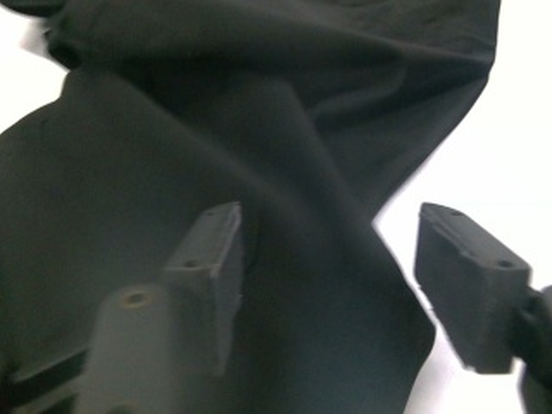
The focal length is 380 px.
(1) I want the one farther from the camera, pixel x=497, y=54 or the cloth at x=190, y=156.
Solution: Pixel x=497, y=54 is further away.
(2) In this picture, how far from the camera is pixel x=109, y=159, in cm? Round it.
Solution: Close to 16 centimetres.
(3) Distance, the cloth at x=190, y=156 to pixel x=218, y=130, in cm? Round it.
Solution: My estimate is 2 centimetres.
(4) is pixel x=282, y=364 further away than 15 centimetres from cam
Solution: no
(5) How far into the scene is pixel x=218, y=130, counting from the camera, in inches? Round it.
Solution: About 7 inches.
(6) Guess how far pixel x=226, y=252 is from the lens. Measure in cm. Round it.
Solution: 8 centimetres or so.
